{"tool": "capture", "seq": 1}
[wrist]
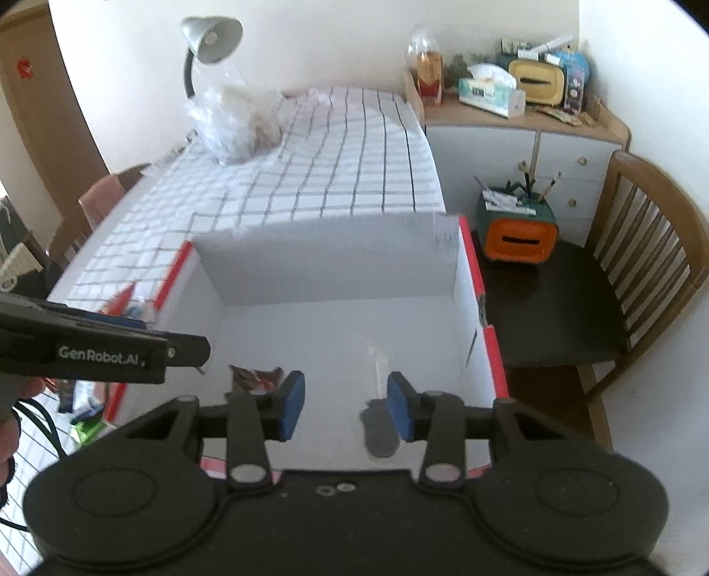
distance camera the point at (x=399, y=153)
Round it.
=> 24 in
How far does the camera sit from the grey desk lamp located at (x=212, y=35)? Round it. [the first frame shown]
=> 21 in
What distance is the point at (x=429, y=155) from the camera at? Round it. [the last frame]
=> 23 in
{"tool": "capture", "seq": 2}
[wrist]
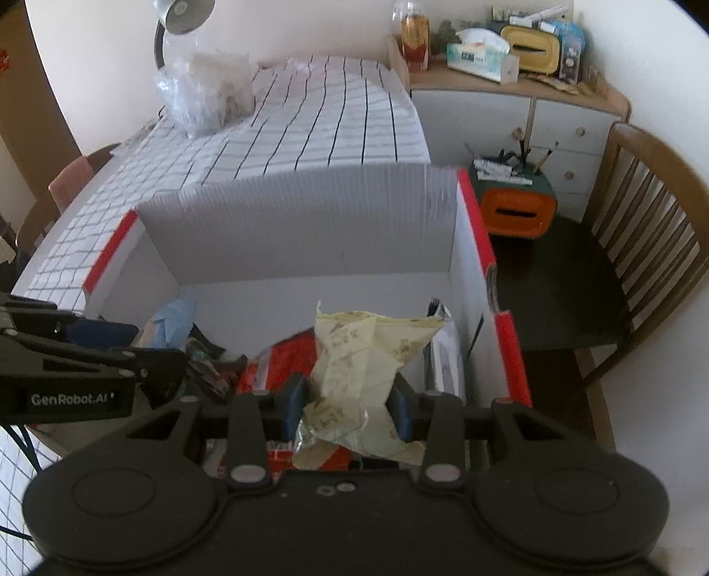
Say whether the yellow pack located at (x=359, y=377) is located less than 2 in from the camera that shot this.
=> no
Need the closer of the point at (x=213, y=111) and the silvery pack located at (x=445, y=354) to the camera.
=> the silvery pack located at (x=445, y=354)
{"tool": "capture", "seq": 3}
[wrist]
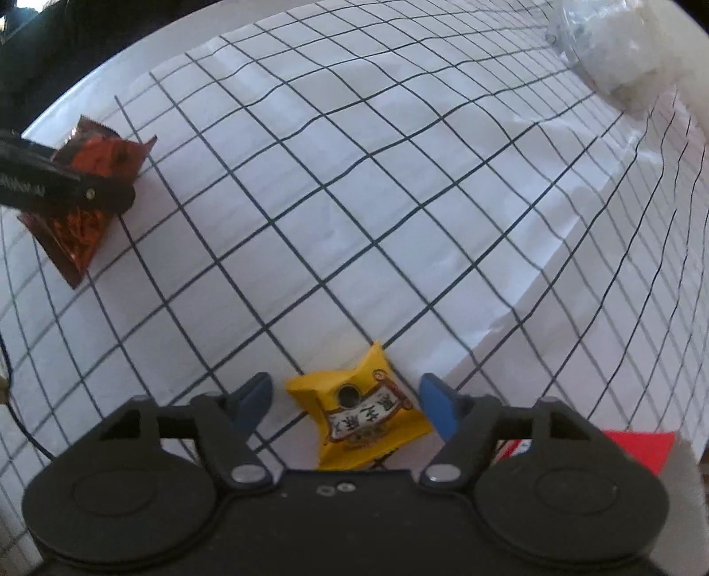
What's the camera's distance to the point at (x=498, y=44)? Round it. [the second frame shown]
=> 20 in
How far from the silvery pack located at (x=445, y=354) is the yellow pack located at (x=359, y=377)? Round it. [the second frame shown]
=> 4 in
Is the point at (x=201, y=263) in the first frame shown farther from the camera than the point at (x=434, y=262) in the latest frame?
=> yes
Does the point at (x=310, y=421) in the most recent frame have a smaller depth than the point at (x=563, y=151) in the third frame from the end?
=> yes
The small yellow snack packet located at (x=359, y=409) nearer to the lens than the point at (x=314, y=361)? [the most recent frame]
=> yes
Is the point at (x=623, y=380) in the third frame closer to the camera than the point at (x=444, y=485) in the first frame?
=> no
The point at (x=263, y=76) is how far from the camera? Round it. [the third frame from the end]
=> 34 in
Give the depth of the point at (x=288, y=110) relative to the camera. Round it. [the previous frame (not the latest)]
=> 24 in
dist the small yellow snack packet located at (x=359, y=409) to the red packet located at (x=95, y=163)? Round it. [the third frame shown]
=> 8 in
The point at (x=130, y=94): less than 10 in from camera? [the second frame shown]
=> no
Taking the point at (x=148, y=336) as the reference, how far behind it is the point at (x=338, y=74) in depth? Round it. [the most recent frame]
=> 2 in
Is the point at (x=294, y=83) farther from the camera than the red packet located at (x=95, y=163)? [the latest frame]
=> yes
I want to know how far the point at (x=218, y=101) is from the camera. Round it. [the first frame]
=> 23 in
